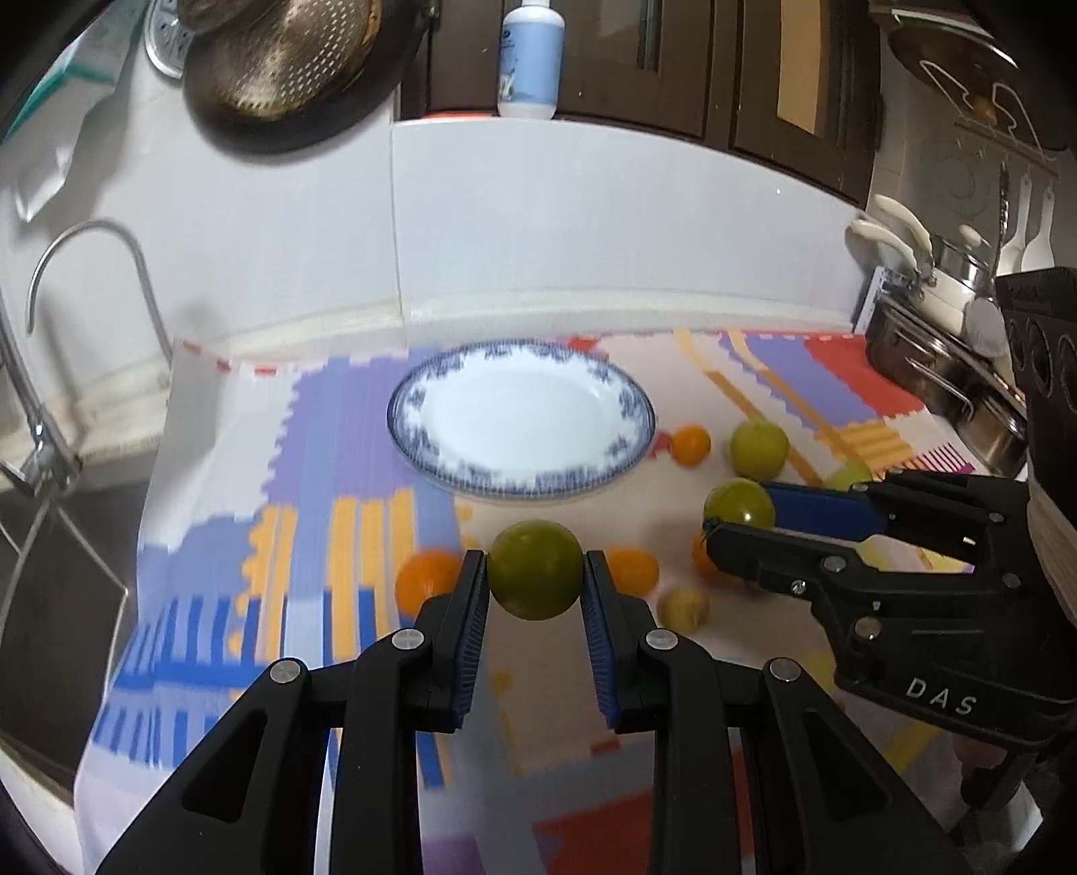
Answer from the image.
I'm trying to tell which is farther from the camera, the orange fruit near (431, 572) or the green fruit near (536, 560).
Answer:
orange fruit
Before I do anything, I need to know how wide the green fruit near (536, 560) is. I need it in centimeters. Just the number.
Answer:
2.6
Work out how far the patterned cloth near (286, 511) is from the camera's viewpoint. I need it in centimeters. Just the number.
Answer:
25.1
